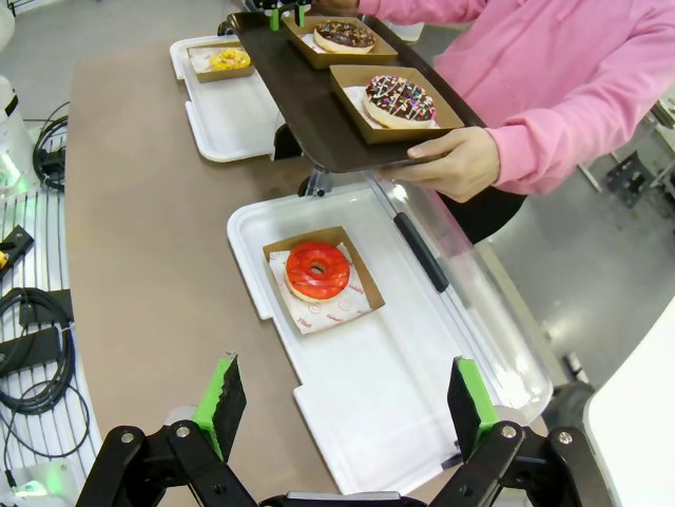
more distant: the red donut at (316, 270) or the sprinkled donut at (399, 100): the red donut
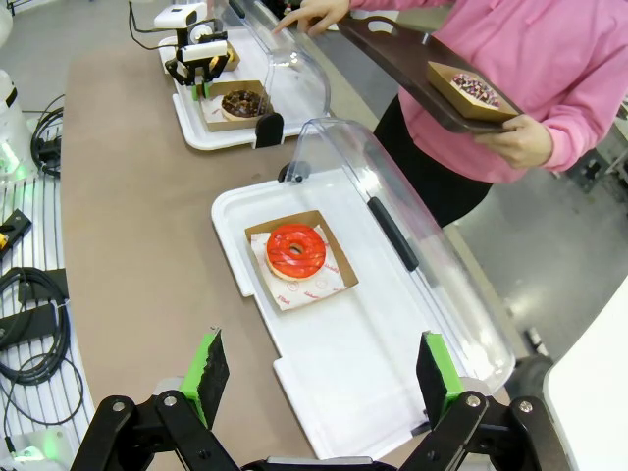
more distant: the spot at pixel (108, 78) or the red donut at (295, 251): the spot at pixel (108, 78)
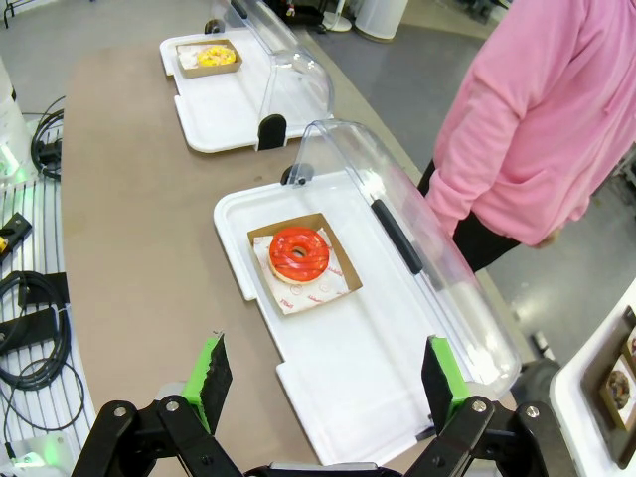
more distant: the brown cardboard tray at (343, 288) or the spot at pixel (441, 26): the spot at pixel (441, 26)
